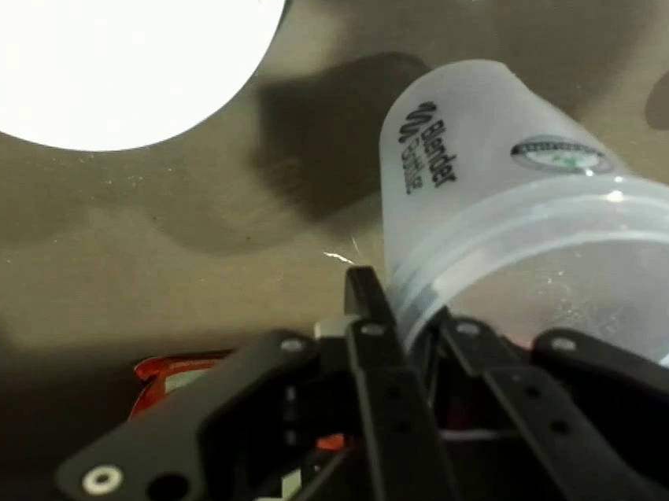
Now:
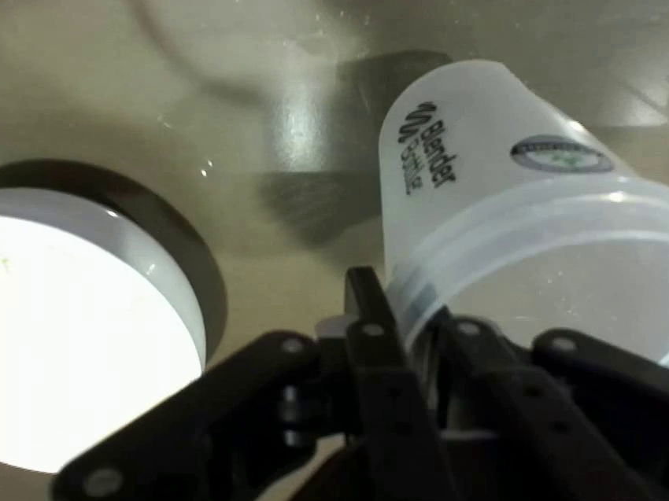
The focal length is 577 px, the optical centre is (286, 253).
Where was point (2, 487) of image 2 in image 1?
[61, 269]
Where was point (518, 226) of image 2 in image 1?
moved
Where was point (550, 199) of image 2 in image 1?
moved
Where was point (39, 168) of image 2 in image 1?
out of view
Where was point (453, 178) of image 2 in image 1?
moved
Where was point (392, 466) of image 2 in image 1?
on the gripper
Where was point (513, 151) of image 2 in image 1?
moved
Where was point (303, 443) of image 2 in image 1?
on the gripper
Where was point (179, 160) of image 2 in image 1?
out of view
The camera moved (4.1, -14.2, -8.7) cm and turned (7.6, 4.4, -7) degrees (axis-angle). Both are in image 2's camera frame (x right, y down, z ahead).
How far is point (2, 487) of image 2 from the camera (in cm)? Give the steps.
Same point in image 1: (61, 269)
Lens distortion: small
Without the rotation = (61, 269) rotated by (-7.6, -4.4, 7) degrees = (1, 316)
Shift in y = 316 − 487 = -171 px
Pixels from centre = 316 − 253 = 63 px
Depth = (focal length × move down − pixels from centre × move ahead) ÷ shift = (577 × (-14.2) − 63 × (-8.7)) ÷ (-171) = (-8193.4 − (-548.1)) ÷ (-171) = -7645.3 ÷ (-171) = 44.7 cm
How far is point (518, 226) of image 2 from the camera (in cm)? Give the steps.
Same point in image 1: it moved, so can't triangulate
Depth by eye ≈ 13.2 cm
